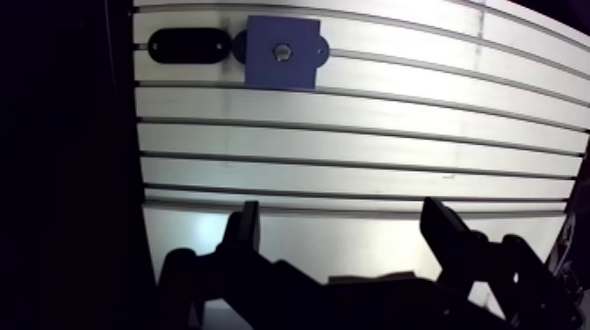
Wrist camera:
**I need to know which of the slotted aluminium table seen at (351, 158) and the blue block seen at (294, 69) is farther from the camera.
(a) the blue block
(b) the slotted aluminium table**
b

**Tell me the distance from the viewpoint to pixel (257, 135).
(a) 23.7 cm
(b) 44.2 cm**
b

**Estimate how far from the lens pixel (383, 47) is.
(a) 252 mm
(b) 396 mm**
b

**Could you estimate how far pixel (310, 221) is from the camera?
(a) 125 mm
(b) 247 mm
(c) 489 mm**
c

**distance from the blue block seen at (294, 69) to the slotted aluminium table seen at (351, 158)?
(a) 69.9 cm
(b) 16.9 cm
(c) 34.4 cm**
b

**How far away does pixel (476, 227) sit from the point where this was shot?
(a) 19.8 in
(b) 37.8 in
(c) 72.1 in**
a

